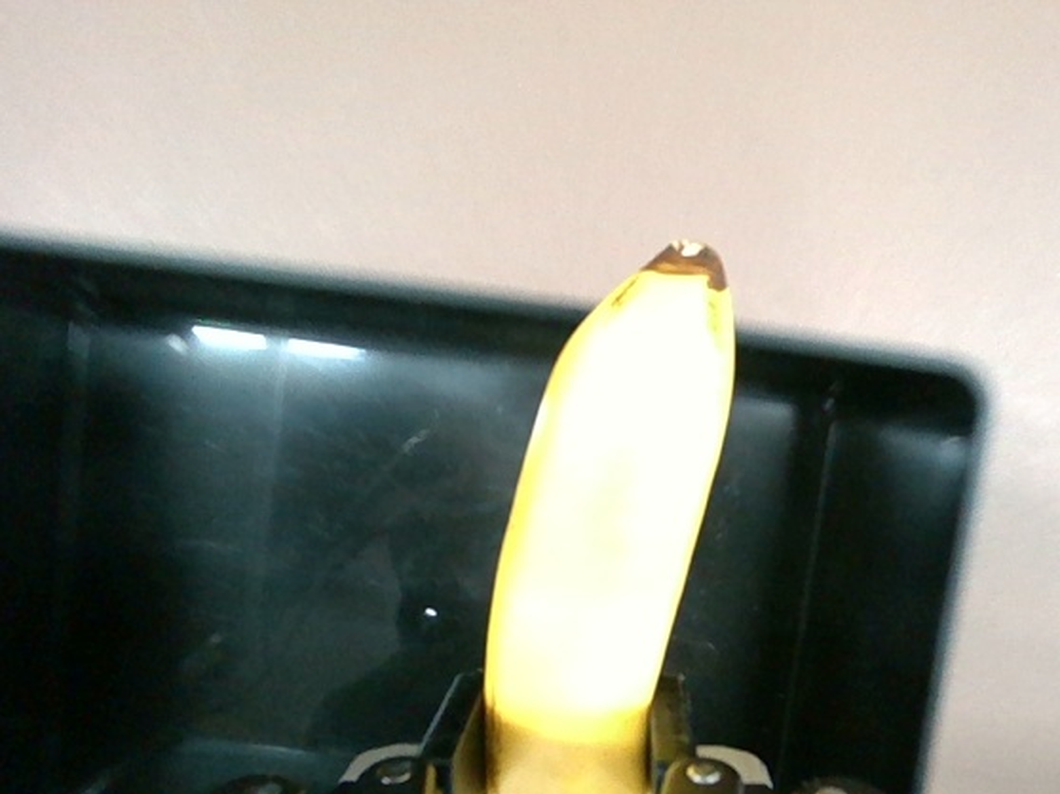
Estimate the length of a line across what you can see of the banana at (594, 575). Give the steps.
Physical size ~ 3.3 cm
Edge pixels: (500, 558), (682, 591)
Apparent size = sqrt((682 - 500)**2 + (591 - 558)**2) = 185 px
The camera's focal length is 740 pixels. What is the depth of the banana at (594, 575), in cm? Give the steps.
Distance = focal length * physical size / apparent size = 740 * 3.3 / 185 = 13.2 cm
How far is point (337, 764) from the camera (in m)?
0.302
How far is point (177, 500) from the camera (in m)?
0.291
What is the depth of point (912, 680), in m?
0.232
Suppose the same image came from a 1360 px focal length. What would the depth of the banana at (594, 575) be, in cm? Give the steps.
Distance = focal length * physical size / apparent size = 1360 * 3.3 / 185 = 24.3 cm
